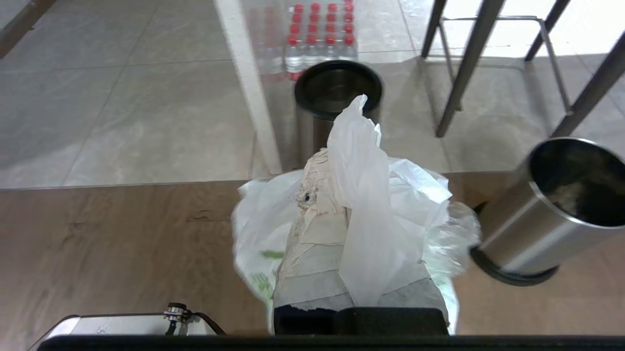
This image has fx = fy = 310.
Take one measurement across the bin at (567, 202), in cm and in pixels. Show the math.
Physical size ≈ 35.6 cm
Opposite edges: (501, 280), (610, 152)
Size in pixels = √((610 - 501)² + (280 - 152)²) = 168 px
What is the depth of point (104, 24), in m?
1.533
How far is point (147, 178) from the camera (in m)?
0.994
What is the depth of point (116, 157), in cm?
104.8
